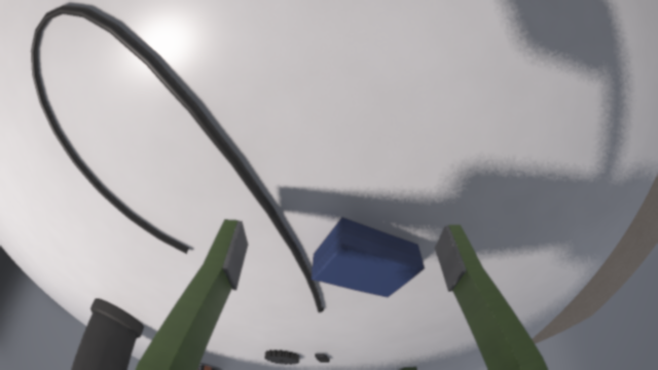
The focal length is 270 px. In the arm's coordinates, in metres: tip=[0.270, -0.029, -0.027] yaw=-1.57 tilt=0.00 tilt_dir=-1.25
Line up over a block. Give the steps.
Block: at (366, 259)
Going straight down, the gripper lands at: (343, 198)
Gap right in the image: about 0.013 m
Gap up in the image: about -0.024 m
Image right, in the arm's axes = (cos(yaw), sin(yaw)) = (cos(-1.57), sin(-1.57)) = (0.001, -1.000)
Image up, in the arm's axes = (-sin(yaw), cos(yaw)) = (1.000, 0.001)
Move = gap right * image right + gap up * image up = 0.013 * (0.001, -1.000) + (-0.024) * (1.000, 0.001) = (-0.024, -0.013) m
Goal = tip + move = (0.270, -0.029) + (-0.024, -0.013) = (0.246, -0.042) m
Length of the move = sqrt((-0.024)^2 + (-0.013)^2) = 0.027 m
Already lined up (within 0.02 m)? 0.027 >= 0.02, so no
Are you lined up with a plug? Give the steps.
Plug: at (322, 358)
Going straight down, the gripper lands at: (343, 198)
Gap right in the image: about -0.005 m
Gap up in the image: about -0.266 m
Image right, in the arm's axes = (cos(yaw), sin(yaw)) = (cos(-1.57), sin(-1.57)) = (0.001, -1.000)
Image up, in the arm's axes = (-sin(yaw), cos(yaw)) = (1.000, 0.001)
Move = gap right * image right + gap up * image up = -0.005 * (0.001, -1.000) + (-0.266) * (1.000, 0.001) = (-0.266, 0.005) m
Goal = tip + move = (0.270, -0.029) + (-0.266, 0.005) = (0.004, -0.024) m
Length of the move = sqrt((-0.266)^2 + 0.005^2) = 0.266 m
Lined up (within 0.02 m)? 0.266 >= 0.02, so no
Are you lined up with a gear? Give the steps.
Gear: at (282, 357)
Going straight down, the gripper lands at: (343, 198)
Gap right in the image: about -0.056 m
Gap up in the image: about -0.258 m
Image right, in the arm's axes = (cos(yaw), sin(yaw)) = (cos(-1.57), sin(-1.57)) = (0.001, -1.000)
Image up, in the arm's axes = (-sin(yaw), cos(yaw)) = (1.000, 0.001)
Move = gap right * image right + gap up * image up = -0.056 * (0.001, -1.000) + (-0.258) * (1.000, 0.001) = (-0.258, 0.056) m
Goal = tip + move = (0.270, -0.029) + (-0.258, 0.056) = (0.012, 0.027) m
Length of the move = sqrt((-0.258)^2 + 0.056^2) = 0.264 m
Lined up (within 0.02 m)? 0.264 >= 0.02, so no
